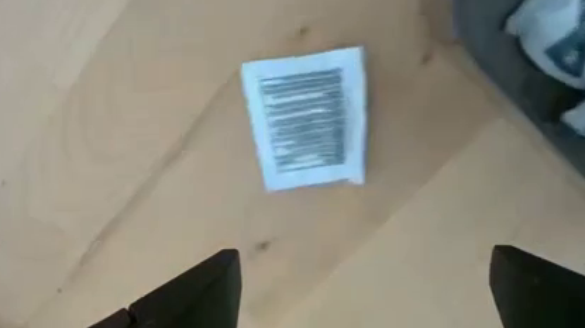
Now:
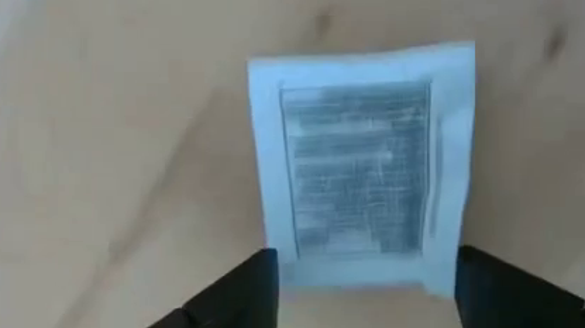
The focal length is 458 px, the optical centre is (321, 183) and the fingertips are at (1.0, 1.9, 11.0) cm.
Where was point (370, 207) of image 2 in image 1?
[315, 141]
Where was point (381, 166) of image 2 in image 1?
[319, 117]
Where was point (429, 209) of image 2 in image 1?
[351, 137]
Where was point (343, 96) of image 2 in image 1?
[295, 81]
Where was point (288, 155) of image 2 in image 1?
[266, 115]
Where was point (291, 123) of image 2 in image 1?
[266, 97]
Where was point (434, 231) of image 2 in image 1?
[351, 150]
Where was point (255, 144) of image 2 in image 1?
[248, 108]
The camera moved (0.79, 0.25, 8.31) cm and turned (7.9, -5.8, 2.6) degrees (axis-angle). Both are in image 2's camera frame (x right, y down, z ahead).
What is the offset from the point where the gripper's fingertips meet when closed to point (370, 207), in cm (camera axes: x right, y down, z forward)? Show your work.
Match in image 1: (315, 141)
Lens distortion: small
With the camera's turn undone = (315, 141) rotated by (-7.9, 5.8, -2.6) degrees = (361, 204)
Parallax in x = 361 − 370 = -9 px, too small to triangulate
Depth by eye ≈ 10.1 cm
Right of the camera = (x − centre x) × depth ÷ focal length = (370 − 321) × 10.1 ÷ 458 = 1.1 cm
Down from the camera = (y − centre y) × depth ÷ focal length = (207 − 183) × 10.1 ÷ 458 = 0.5 cm
Offset = (right, down, depth) − fingertips = (1.1, 0.5, 10.1) − (1.0, 1.9, 11.0) = (0.1, -1.4, -0.9) cm
Between the fingers? maybe
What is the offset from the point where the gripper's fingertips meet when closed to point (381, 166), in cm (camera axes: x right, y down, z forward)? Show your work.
Match in image 1: (319, 117)
Lens distortion: small, but the point shifts too little to triangulate reliably
Depth by eye ≈ 9.8 cm
Right of the camera = (x − centre x) × depth ÷ focal length = (381 − 321) × 9.8 ÷ 458 = 1.3 cm
Down from the camera = (y − centre y) × depth ÷ focal length = (166 − 183) × 9.8 ÷ 458 = -0.4 cm
Offset = (right, down, depth) − fingertips = (1.3, -0.4, 9.8) − (1.0, 1.9, 11.0) = (0.3, -2.3, -1.2) cm
Between the fingers? no
